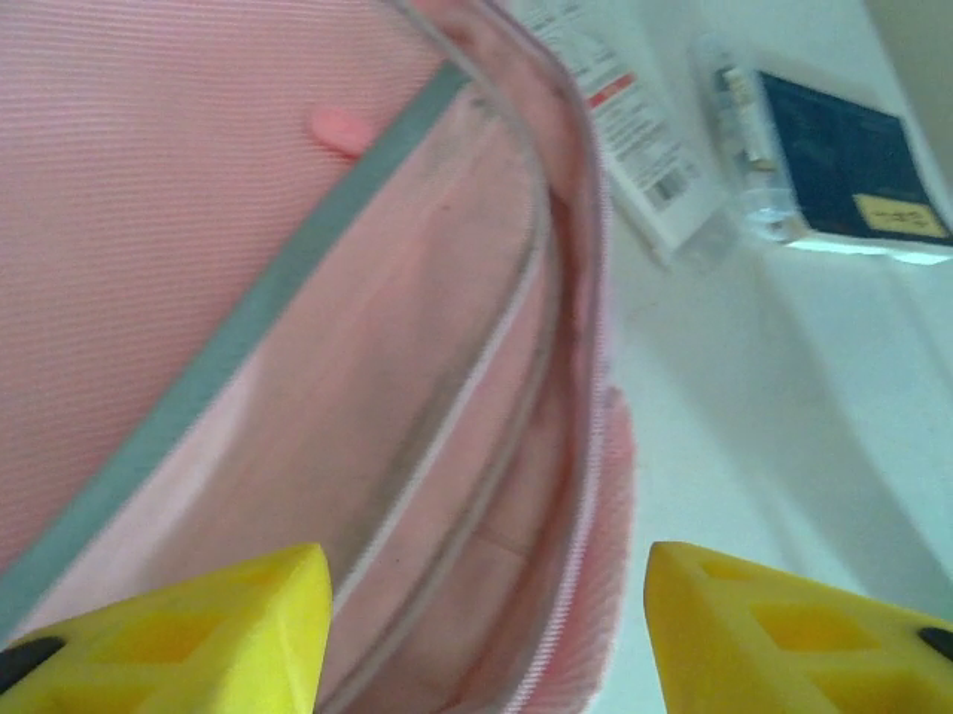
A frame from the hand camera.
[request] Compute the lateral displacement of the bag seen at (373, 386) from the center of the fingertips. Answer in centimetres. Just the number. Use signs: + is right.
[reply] -3.4
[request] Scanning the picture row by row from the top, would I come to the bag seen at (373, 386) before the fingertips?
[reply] yes
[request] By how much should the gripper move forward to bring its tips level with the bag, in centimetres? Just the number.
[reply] 8.7
